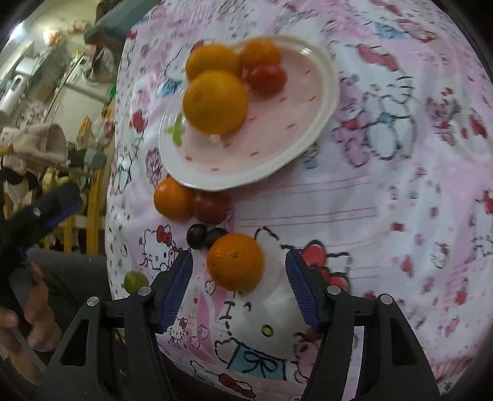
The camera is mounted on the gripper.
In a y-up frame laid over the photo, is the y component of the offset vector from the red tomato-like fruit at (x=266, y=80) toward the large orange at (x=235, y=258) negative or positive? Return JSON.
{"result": "negative"}
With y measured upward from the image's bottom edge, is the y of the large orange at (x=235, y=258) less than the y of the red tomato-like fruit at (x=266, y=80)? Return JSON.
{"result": "yes"}
